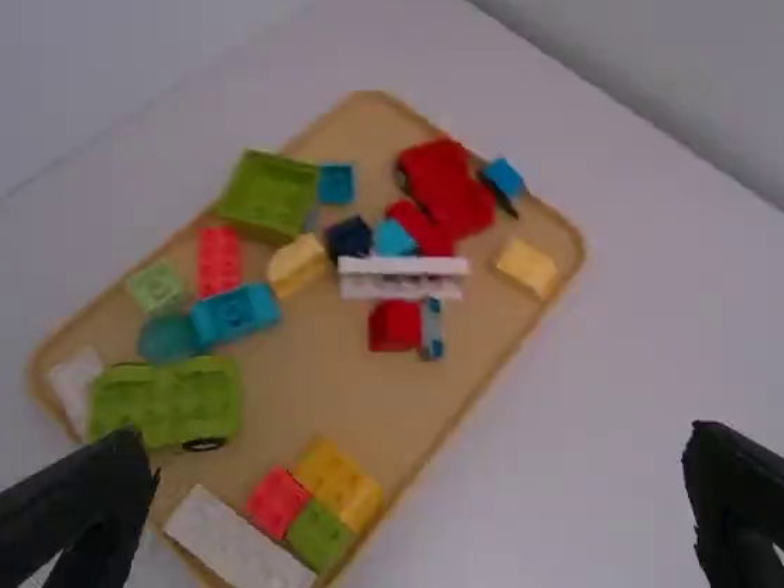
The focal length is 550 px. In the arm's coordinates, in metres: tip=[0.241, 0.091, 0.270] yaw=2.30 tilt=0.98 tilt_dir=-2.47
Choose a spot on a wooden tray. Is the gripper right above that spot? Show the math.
Wooden tray: pixel (387, 404)
Where the gripper would land: (377, 541)
Offset right in the image: about 0.004 m
Offset up in the image: about 0.090 m
Image right, in the arm's axes = (cos(yaw), sin(yaw)) = (cos(2.30), sin(2.30)) = (-0.666, 0.746)
Image up, in the arm's axes = (-sin(yaw), cos(yaw)) = (-0.746, -0.666)
Move = offset right * image right + offset up * image up = 0.004 * (-0.666, 0.746) + 0.090 * (-0.746, -0.666) = (-0.070, -0.057) m
New position = tip + move = (0.241, 0.091) + (-0.070, -0.057) = (0.171, 0.034) m
Length of the move = sqrt((-0.070)^2 + (-0.057)^2) = 0.090 m
Lined up (within 0.02 m)? 0.090 >= 0.02, so no
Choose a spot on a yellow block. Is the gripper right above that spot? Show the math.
Yellow block: pixel (325, 471)
Where the gripper would land: (377, 541)
Offset right in the image: about -0.036 m
Offset up in the image: about 0.040 m
Image right, in the arm's axes = (cos(yaw), sin(yaw)) = (cos(2.30), sin(2.30)) = (-0.666, 0.746)
Image up, in the arm's axes = (-sin(yaw), cos(yaw)) = (-0.746, -0.666)
Move = offset right * image right + offset up * image up = -0.036 * (-0.666, 0.746) + 0.040 * (-0.746, -0.666) = (-0.006, -0.053) m
New position = tip + move = (0.241, 0.091) + (-0.006, -0.053) = (0.235, 0.038) m
Length of the move = sqrt((-0.006)^2 + (-0.053)^2) = 0.053 m
Lined up (within 0.02 m)? 0.053 >= 0.02, so no
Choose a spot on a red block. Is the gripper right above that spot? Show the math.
Red block: pixel (278, 499)
Where the gripper would land: (377, 541)
Offset right in the image: about -0.064 m
Offset up in the image: about 0.023 m
Image right, in the arm's axes = (cos(yaw), sin(yaw)) = (cos(2.30), sin(2.30)) = (-0.666, 0.746)
Image up, in the arm's axes = (-sin(yaw), cos(yaw)) = (-0.746, -0.666)
Move = offset right * image right + offset up * image up = -0.064 * (-0.666, 0.746) + 0.023 * (-0.746, -0.666) = (0.025, -0.063) m
New position = tip + move = (0.241, 0.091) + (0.025, -0.063) = (0.266, 0.028) m
Length of the move = sqrt(0.025^2 + (-0.063)^2) = 0.068 m
Lined up (within 0.02 m)? 0.068 >= 0.02, so no
